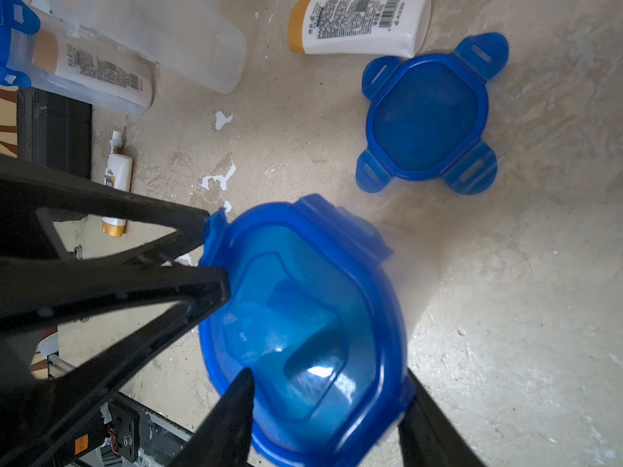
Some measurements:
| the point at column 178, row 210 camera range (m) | 0.119 |
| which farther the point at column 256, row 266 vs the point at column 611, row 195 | point at column 611, row 195 |
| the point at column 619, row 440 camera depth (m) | 0.147 |
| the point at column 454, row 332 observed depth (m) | 0.192 |
